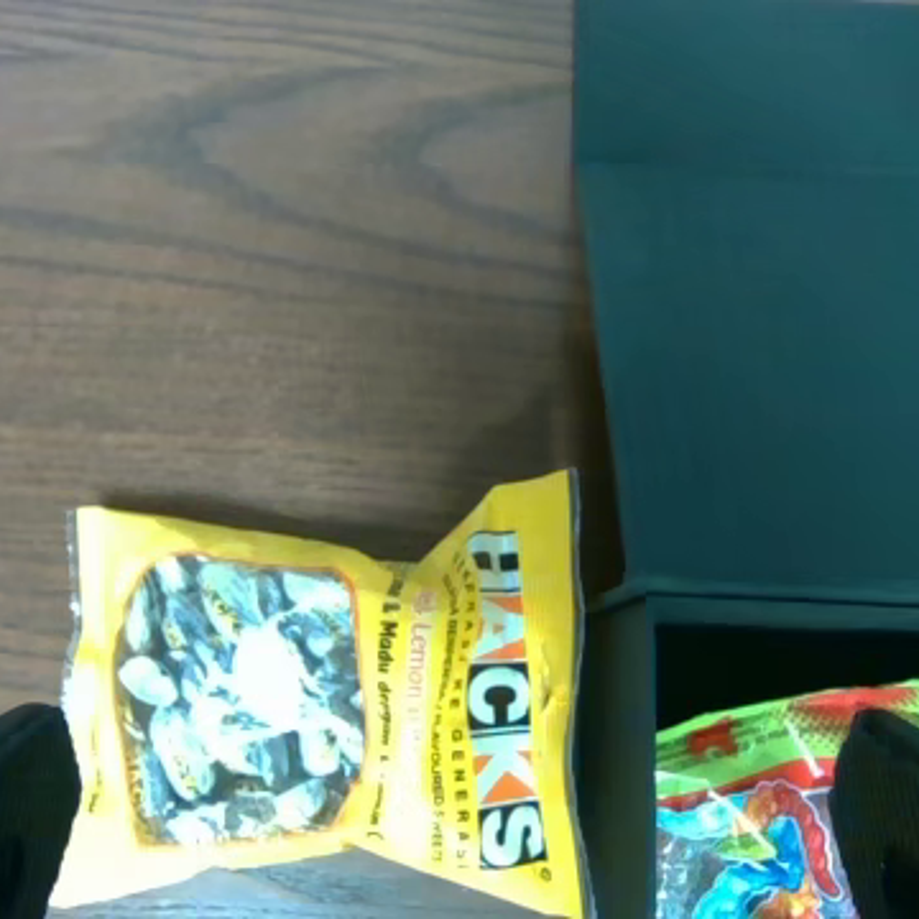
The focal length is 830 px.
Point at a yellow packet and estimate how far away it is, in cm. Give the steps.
Location: (320, 693)
Endpoints: (65, 694), (573, 694)
Size in the image = 573 - 65 = 508 px
Actual size: about 14.7 cm
Distance = focal length * actual size / size in the image = 830 * 14.7 / 508 = 24.0 cm
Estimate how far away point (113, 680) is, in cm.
23.7
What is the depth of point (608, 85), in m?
0.313
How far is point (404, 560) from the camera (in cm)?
27.0
